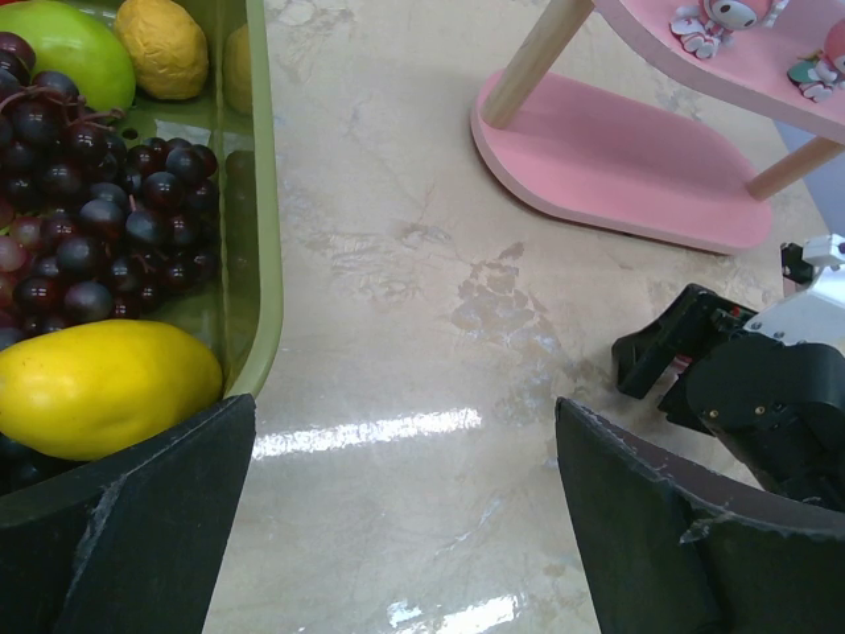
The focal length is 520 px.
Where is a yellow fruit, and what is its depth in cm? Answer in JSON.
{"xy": [163, 38], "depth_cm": 32.5}
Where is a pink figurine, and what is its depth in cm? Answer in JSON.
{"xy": [703, 27], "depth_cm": 33.2}
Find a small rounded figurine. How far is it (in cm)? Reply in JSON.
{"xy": [816, 75], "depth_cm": 37.0}
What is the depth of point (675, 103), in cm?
68.2
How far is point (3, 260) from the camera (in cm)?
25.0
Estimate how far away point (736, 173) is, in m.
0.62
